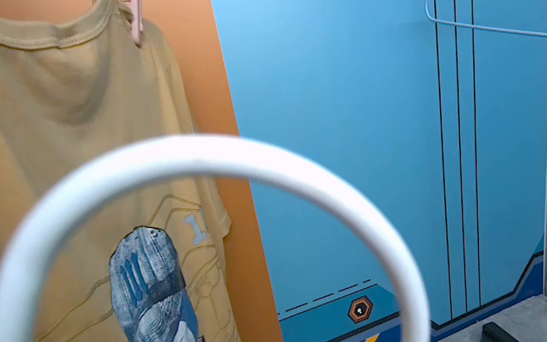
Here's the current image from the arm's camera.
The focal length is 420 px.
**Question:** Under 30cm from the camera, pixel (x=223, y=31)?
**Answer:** No

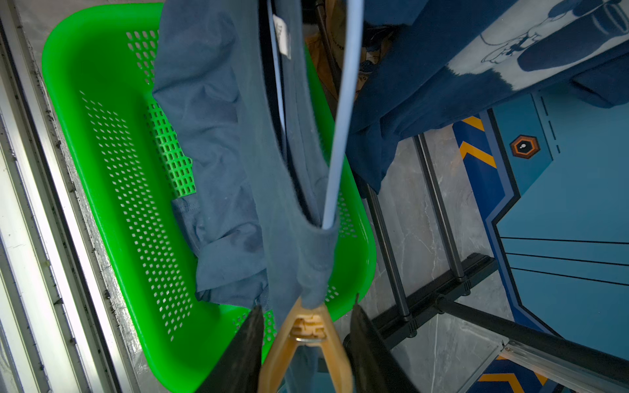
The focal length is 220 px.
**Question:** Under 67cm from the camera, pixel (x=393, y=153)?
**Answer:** Yes

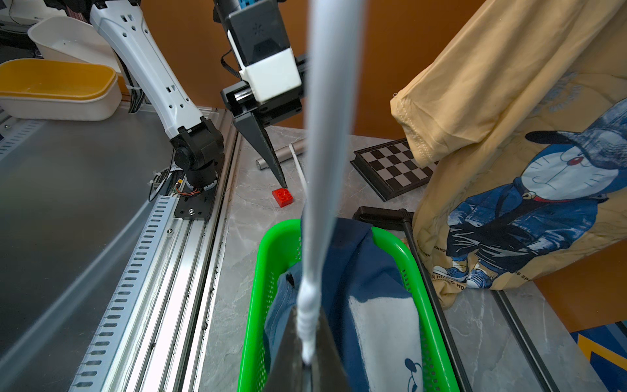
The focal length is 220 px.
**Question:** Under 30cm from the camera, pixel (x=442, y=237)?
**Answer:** No

